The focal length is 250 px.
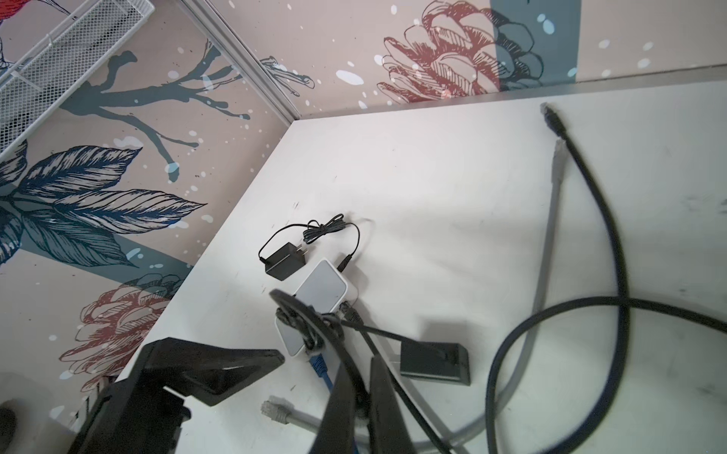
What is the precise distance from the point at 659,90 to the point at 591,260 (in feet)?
0.59

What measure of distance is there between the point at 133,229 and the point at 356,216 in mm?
518

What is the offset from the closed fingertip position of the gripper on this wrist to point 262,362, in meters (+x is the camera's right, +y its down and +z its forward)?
(-0.067, 0.040, 0.082)

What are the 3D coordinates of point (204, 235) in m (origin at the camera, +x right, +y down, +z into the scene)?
(-0.403, 0.030, 0.653)

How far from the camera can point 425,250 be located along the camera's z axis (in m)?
0.29

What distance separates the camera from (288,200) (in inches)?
19.91

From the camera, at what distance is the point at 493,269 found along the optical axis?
24.4cm

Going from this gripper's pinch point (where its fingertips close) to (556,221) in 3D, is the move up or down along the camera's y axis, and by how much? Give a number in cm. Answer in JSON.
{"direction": "up", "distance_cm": 5.2}

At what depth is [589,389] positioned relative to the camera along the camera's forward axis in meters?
0.17

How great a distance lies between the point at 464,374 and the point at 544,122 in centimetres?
26.9

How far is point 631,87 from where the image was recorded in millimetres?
258

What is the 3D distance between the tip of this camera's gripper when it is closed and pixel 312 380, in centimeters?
23.2

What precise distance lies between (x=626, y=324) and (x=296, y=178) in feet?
1.65

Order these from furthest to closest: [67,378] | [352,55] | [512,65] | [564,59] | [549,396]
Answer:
[67,378], [352,55], [512,65], [564,59], [549,396]

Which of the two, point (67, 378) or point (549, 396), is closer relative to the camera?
point (549, 396)

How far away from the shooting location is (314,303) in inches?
12.20

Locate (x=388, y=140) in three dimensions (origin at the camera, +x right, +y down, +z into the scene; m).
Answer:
(0.044, -0.128, 0.425)

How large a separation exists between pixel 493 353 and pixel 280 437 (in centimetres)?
23.8

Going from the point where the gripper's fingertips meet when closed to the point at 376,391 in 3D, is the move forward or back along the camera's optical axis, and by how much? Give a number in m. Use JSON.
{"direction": "back", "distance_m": 0.020}

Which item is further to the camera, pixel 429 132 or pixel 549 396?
pixel 429 132

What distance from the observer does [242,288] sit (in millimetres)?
446

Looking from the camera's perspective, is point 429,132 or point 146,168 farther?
point 146,168

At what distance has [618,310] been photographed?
7.25 inches

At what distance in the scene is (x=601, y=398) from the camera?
0.548 ft

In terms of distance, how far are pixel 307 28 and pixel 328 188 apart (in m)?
0.29

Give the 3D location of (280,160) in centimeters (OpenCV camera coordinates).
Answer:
(-19.7, -14.1, 61.6)

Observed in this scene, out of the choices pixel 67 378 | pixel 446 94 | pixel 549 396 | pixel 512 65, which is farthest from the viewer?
pixel 67 378
